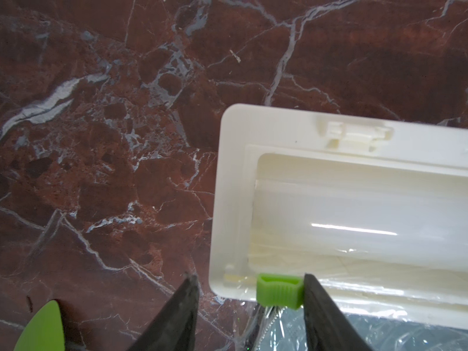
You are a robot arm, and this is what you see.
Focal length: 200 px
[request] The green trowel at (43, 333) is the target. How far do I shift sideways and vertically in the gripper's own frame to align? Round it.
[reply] The gripper should go 20 cm to the left and 12 cm down.
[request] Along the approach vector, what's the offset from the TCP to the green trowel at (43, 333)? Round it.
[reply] Estimated 4 cm.
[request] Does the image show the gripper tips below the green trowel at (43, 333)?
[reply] No.
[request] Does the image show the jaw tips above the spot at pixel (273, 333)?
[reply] Yes.
